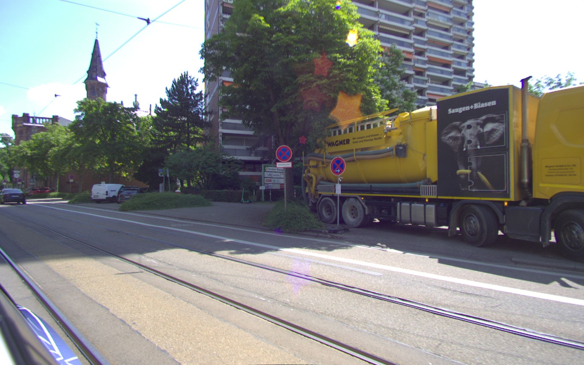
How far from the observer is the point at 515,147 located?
271 inches

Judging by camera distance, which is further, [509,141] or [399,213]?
[399,213]

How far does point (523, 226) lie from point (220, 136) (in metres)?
28.4

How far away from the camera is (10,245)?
7.79 meters

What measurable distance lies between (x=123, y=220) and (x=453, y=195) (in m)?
13.3

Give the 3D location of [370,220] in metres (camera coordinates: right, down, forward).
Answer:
(2.91, 1.33, 10.67)

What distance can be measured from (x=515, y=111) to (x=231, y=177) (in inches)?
928

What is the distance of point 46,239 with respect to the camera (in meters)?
8.60

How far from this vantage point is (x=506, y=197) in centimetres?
702

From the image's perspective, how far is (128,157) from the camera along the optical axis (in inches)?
1298

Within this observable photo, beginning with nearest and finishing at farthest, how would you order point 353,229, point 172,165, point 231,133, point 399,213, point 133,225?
1. point 399,213
2. point 353,229
3. point 133,225
4. point 172,165
5. point 231,133

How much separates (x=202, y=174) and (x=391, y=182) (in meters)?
23.7

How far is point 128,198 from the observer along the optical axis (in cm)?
2318

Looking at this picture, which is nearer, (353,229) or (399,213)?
(399,213)

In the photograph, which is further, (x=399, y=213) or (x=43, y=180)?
(x=43, y=180)

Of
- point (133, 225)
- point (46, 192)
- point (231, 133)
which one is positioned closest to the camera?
point (133, 225)

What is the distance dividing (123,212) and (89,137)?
48.9 feet

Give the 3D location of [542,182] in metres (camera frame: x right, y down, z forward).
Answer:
(5.43, 0.02, 6.45)

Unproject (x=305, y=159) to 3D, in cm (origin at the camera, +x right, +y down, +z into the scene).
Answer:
(82, -94, 1340)

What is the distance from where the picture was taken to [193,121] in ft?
111

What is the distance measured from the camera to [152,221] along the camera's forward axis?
536 inches

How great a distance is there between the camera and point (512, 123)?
22.6 ft

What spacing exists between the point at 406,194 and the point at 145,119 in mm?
35546
